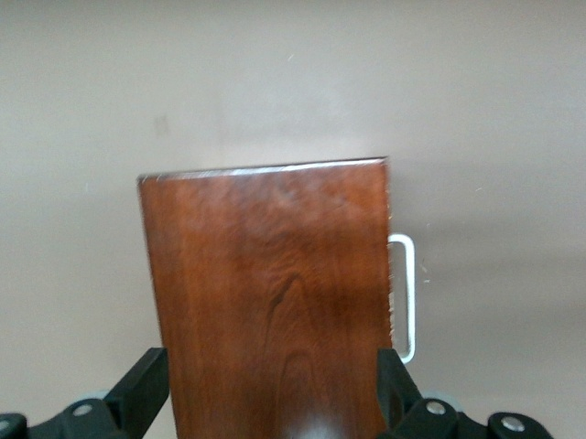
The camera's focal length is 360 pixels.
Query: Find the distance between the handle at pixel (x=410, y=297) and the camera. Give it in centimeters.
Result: 58.3
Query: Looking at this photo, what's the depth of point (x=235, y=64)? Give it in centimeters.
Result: 53.8
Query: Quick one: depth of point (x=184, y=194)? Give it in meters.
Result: 0.364
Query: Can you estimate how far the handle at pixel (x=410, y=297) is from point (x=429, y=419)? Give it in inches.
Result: 20.2
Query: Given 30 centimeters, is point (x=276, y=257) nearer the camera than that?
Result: no
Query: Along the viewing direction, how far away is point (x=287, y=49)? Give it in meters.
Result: 0.530
